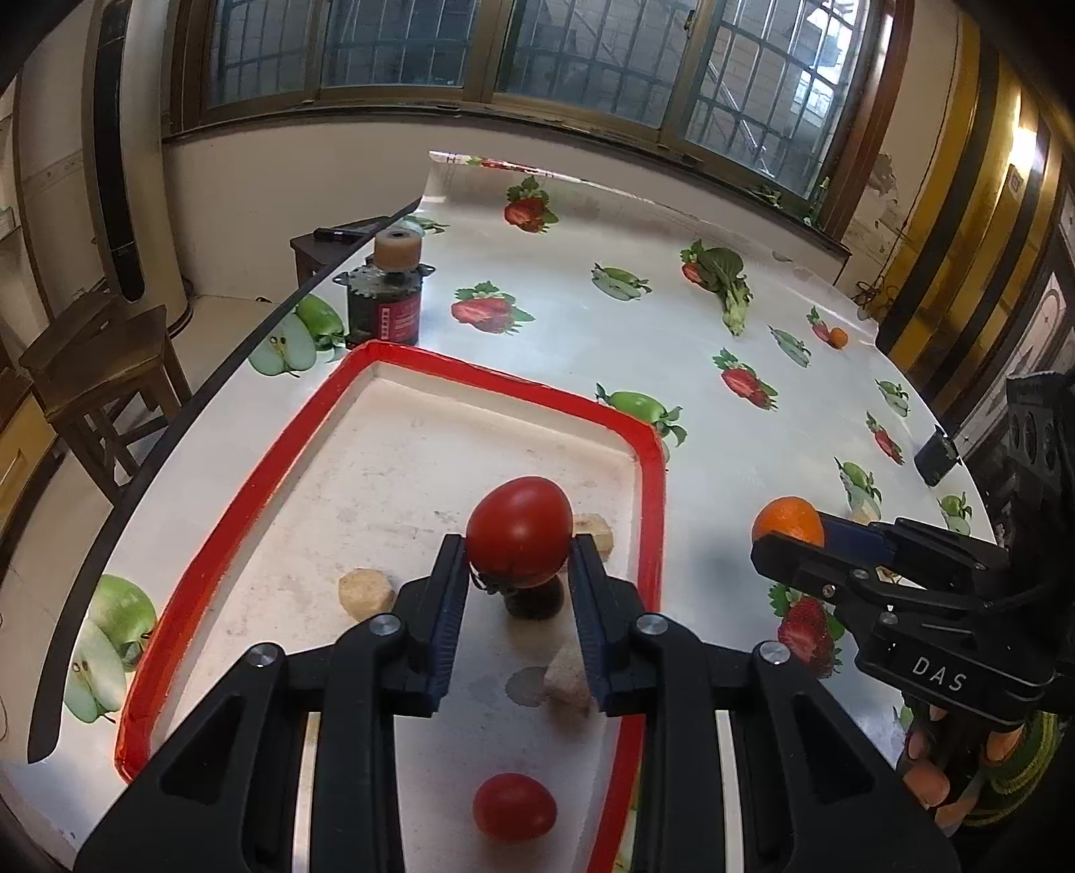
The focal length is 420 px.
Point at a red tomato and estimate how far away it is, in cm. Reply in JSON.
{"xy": [519, 531], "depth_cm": 10.5}
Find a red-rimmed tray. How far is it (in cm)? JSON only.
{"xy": [471, 373], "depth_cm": 26.2}
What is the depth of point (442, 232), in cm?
46.5
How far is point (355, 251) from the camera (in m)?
0.36
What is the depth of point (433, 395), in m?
0.28
